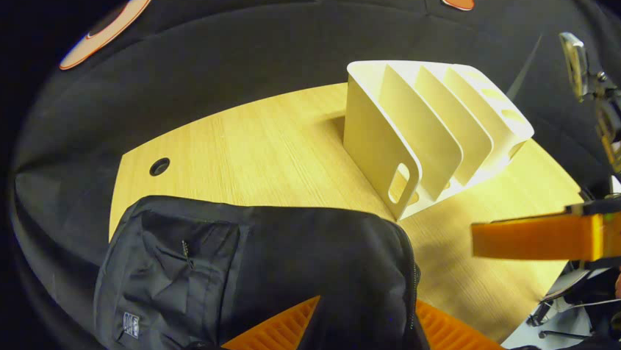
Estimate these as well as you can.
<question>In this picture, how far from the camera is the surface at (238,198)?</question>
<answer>approximately 40.3 centimeters</answer>
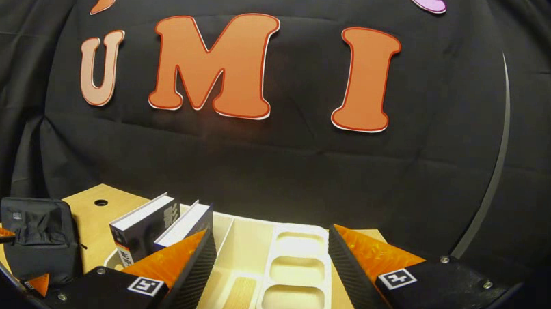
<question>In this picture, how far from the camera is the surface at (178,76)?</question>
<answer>approximately 51.0 centimeters</answer>
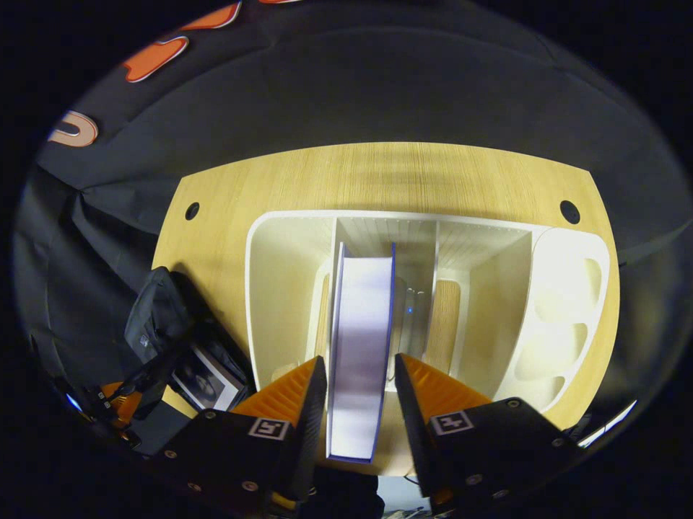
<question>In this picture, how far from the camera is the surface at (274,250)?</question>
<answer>approximately 23.9 centimeters</answer>
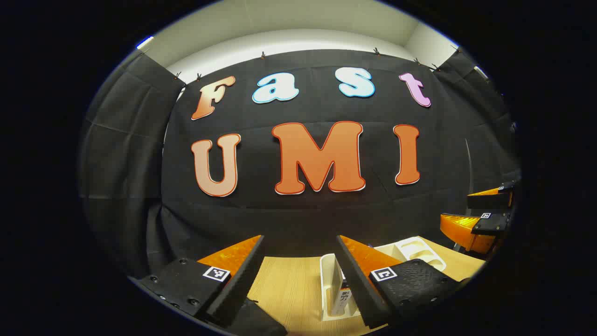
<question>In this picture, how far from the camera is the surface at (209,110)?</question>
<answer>approximately 66.8 centimeters</answer>
